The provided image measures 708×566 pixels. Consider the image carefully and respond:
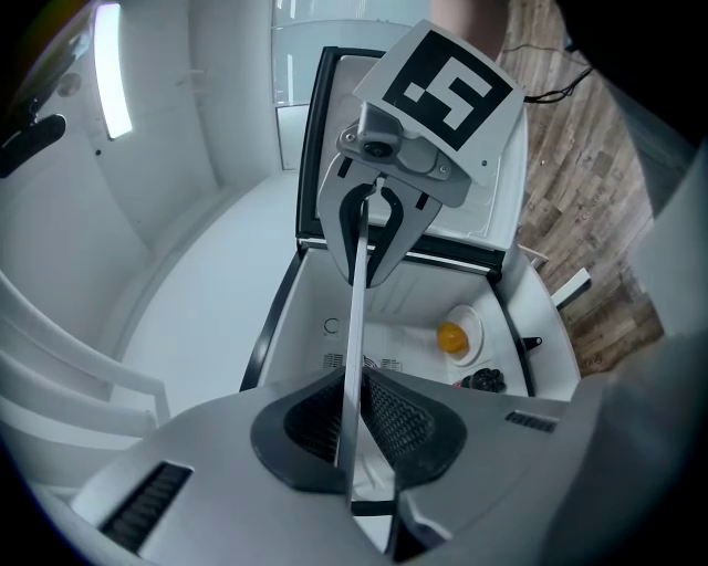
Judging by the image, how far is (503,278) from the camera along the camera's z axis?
30.9 cm

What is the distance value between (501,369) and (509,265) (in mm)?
223

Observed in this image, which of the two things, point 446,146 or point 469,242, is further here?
point 469,242

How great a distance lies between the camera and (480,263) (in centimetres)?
29.4

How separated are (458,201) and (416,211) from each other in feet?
0.11

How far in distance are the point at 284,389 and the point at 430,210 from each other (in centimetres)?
14.9

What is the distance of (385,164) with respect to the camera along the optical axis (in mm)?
103

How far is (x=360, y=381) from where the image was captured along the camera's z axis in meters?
0.09

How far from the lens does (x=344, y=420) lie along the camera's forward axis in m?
0.08

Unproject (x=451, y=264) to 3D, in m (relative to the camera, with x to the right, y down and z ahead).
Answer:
(0.189, -0.039, 0.302)

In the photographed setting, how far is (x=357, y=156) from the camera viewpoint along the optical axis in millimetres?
106

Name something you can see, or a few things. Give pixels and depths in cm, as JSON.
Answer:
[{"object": "shelf", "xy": [356, 321], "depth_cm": 11.1}]

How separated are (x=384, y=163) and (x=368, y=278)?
3.74 inches

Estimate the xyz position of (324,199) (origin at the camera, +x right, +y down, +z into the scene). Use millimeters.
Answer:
(-26, -72, 131)

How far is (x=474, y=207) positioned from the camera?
0.801 feet

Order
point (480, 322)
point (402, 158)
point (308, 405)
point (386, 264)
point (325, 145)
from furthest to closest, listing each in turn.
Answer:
1. point (480, 322)
2. point (325, 145)
3. point (386, 264)
4. point (402, 158)
5. point (308, 405)

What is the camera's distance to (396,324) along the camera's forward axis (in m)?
0.42

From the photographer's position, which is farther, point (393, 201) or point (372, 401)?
point (393, 201)
